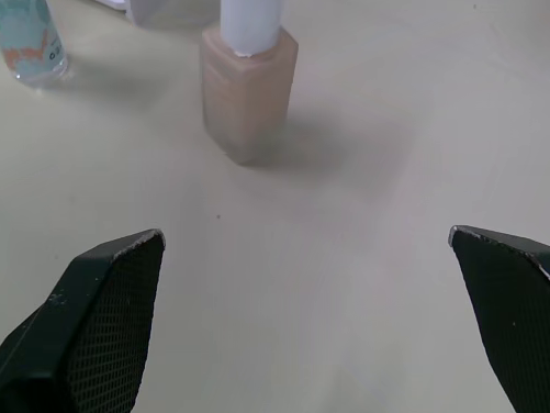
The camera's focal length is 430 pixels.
**What depth would a depth sensor at the camera report for the spot at 264,182? Give it in centimetres. Number only.**
22.1

**Guess how far the spot at 542,409 is from the lens. Give it in centimetres. Number only.**
7.0

**Identify the one closer to the camera: the spot at 148,57 or the beige bottle located at 247,65.**
beige bottle located at 247,65

**Would you say the spot at 508,376 or the spot at 325,138 is farther from the camera?**
spot at 325,138

**From the spot at 148,57, how far is the spot at 217,71? Give it in centimetres. Number only.**
9.7

**So how far away from us is the spot at 217,71 in this picture? Give it in centimetres. Number only.**
18.4

**For the log: distance between the spot at 325,138 and the beige bottle located at 247,65? Give it in centimetres. Number only.**
8.0

